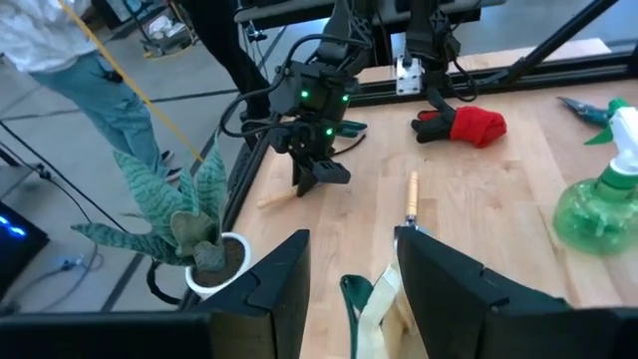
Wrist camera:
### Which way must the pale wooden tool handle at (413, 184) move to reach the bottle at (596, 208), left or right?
right

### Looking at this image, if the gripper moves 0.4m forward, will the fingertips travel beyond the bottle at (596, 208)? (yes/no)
Yes.

